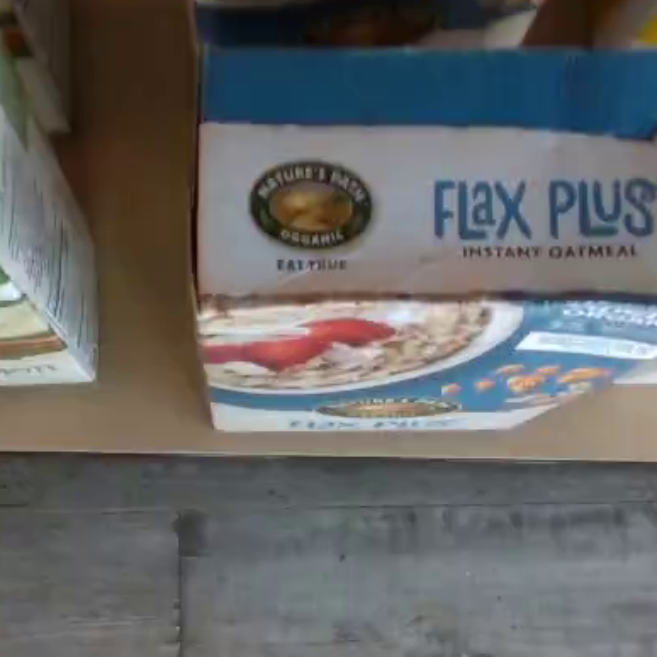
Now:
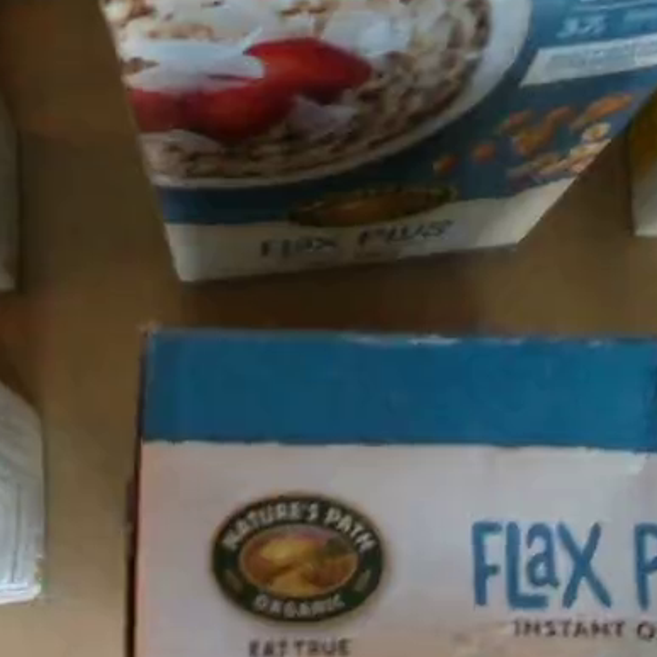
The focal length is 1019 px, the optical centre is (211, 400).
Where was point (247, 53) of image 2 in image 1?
out of view
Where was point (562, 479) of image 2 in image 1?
[499, 150]
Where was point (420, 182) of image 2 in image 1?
[409, 8]
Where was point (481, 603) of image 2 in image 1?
[439, 236]
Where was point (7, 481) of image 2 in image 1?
[75, 258]
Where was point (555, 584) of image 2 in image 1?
[492, 223]
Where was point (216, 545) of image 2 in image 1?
[253, 195]
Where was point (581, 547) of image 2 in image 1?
[511, 197]
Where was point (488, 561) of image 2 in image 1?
[445, 207]
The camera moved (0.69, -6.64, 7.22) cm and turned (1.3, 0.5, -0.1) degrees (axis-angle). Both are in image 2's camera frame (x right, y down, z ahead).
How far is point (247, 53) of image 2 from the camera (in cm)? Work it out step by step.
Same point in image 1: out of view, so can't triangulate
Estimated depth ≈ 20.7 cm
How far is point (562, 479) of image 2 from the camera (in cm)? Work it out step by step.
Same point in image 1: (499, 150)
Lens distortion: small
With the camera's turn undone = (499, 150) rotated by (-1.3, -0.5, 0.1) degrees = (488, 175)
Parallax in y = 175 - 479 = -304 px
Pixels from centre = 175 - 400 = -225 px
Depth = (focal length * move down - pixels from centre * move ahead) / parallax = (1019 * (-6.64) - (-225) * 7.22) / (-304) = (-6766.16 - (-1624.5)) / (-304) = -5141.66 / (-304) = 16.9 cm
